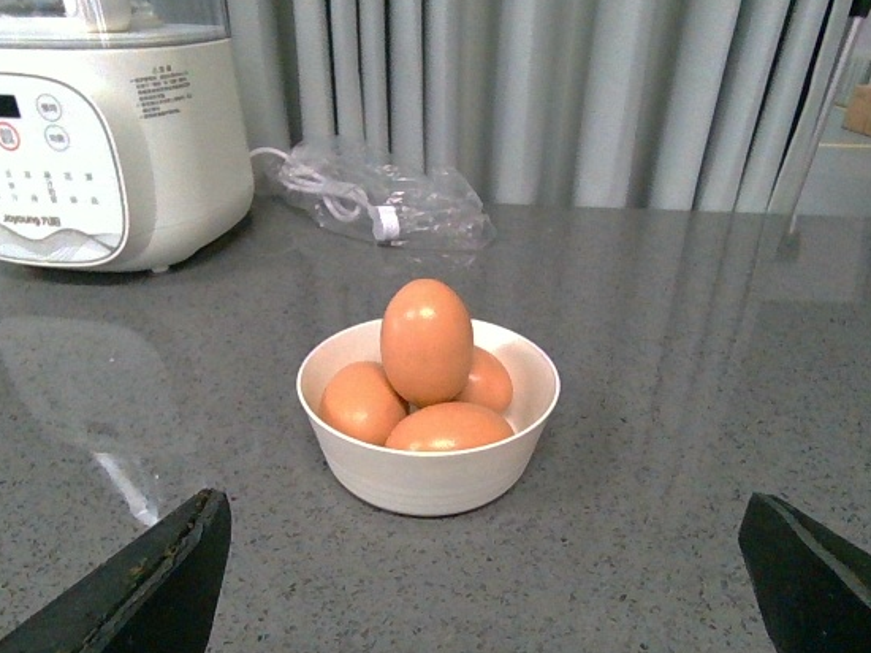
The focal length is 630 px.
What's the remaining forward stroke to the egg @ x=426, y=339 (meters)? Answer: ~0.163 m.
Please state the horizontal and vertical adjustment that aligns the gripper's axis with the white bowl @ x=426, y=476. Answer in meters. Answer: 0.007 m left and 0.091 m down.
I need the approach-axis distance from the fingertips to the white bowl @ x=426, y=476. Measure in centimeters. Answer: ~11.8 cm.
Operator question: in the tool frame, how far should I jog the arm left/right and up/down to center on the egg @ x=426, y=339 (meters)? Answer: 0.007 m left and 0.054 m down.
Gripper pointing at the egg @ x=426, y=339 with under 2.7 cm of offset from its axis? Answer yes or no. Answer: No.
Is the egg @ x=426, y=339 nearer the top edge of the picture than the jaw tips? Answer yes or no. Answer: Yes.
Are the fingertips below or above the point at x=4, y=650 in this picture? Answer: Above.
